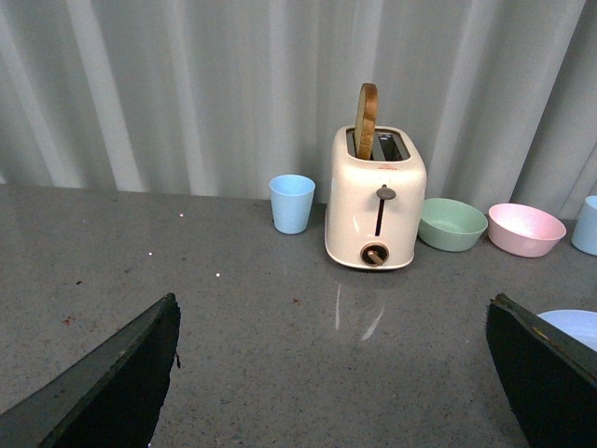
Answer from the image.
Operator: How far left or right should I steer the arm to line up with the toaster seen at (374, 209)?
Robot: right 9.3 centimetres
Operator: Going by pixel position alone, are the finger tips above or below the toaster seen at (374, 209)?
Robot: below
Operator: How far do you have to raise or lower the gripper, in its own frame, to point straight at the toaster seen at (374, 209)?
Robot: down 15.4 centimetres
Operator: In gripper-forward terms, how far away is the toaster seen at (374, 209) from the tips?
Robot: roughly 36.3 centimetres
